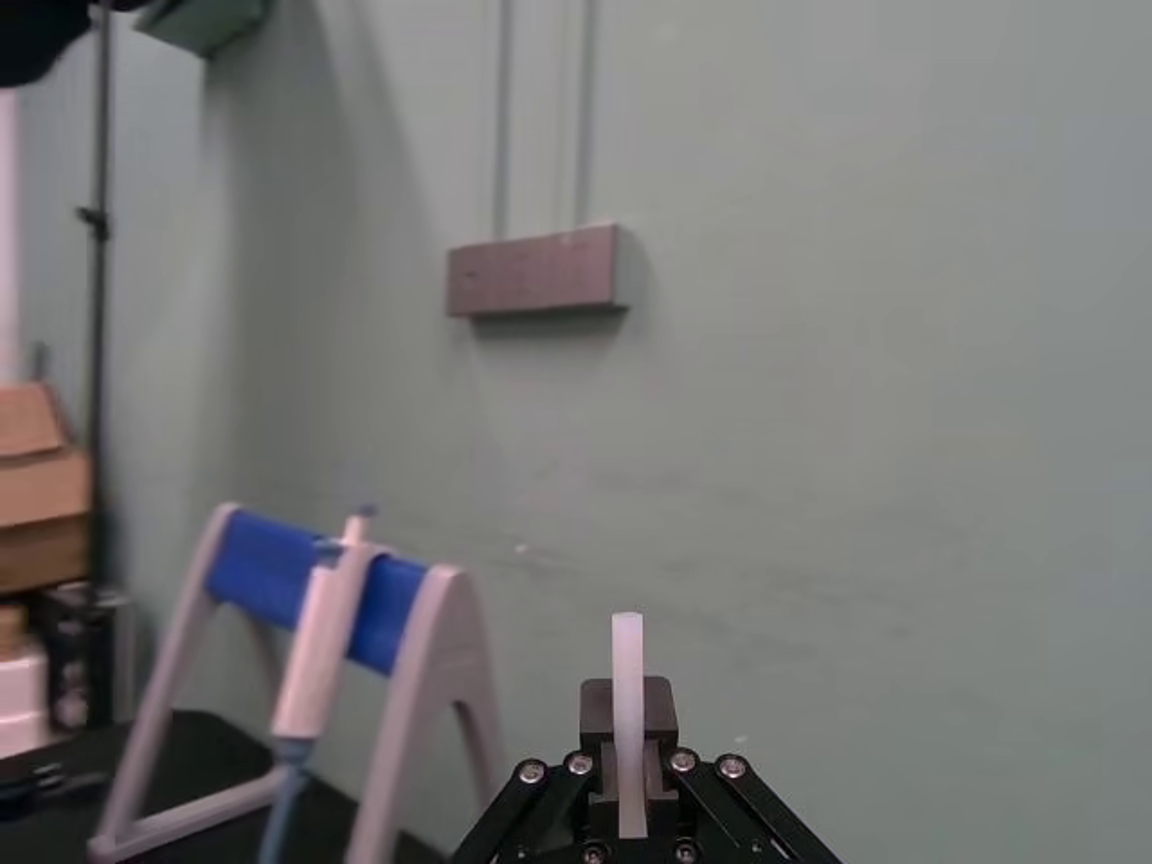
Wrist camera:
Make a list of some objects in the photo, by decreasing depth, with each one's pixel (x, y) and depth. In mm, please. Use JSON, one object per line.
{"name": "brown cardboard box", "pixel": [44, 479], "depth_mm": 1517}
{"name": "brown cardboard box", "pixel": [11, 618], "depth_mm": 1462}
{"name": "white plastic container", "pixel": [24, 726], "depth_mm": 1426}
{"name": "black tripod stand", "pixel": [96, 215], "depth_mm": 974}
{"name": "pink electrical box", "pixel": [575, 270], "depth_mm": 777}

